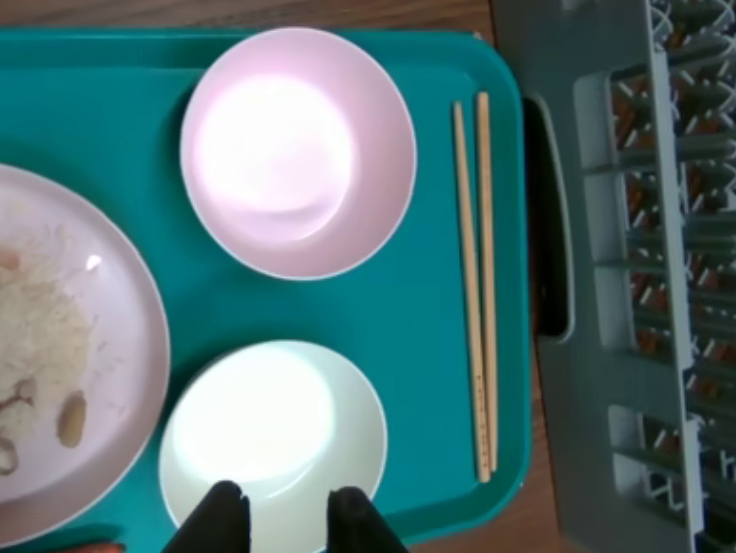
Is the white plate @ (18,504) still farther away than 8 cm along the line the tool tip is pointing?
Yep.
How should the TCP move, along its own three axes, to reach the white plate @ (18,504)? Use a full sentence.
The TCP reaches the white plate @ (18,504) after a tool-frame translation of 0.137 m to the left, 0.161 m down and 0.162 m forward.
